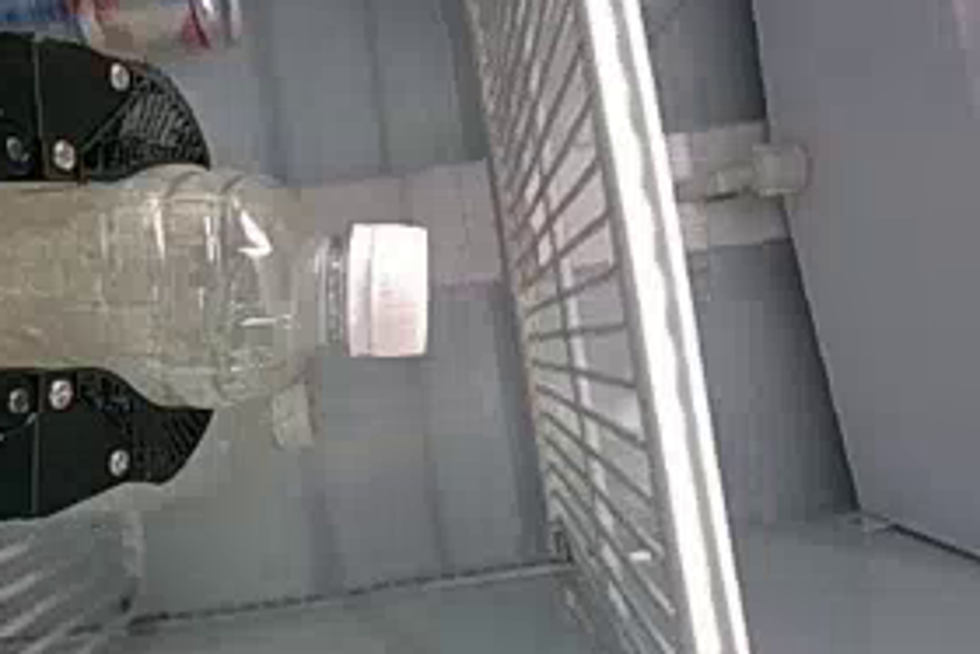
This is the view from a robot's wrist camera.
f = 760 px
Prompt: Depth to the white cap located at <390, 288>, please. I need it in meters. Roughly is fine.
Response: 0.16 m.

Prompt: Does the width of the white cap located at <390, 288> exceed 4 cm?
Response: No.

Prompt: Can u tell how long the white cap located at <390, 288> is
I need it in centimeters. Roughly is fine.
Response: 3 cm.

